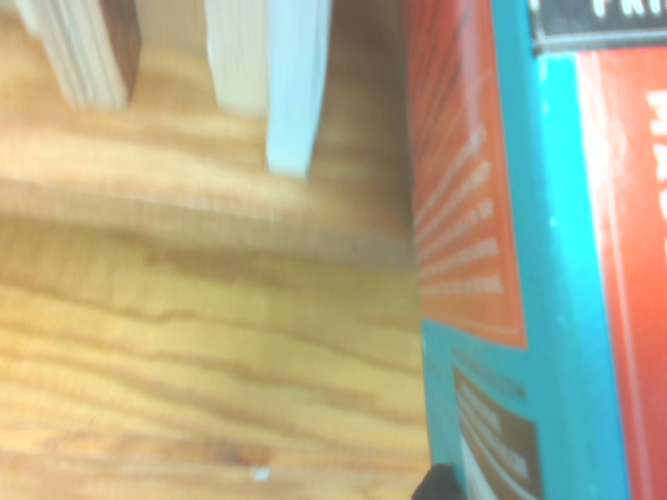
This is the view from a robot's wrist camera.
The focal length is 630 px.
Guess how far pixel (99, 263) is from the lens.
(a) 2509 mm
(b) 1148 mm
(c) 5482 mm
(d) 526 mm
d
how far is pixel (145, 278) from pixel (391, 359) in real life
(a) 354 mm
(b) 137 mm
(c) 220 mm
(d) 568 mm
c
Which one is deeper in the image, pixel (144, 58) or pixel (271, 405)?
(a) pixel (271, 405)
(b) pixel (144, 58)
a
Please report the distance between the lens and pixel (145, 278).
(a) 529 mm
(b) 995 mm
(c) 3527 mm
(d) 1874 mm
a
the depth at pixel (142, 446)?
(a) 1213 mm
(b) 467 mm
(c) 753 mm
b
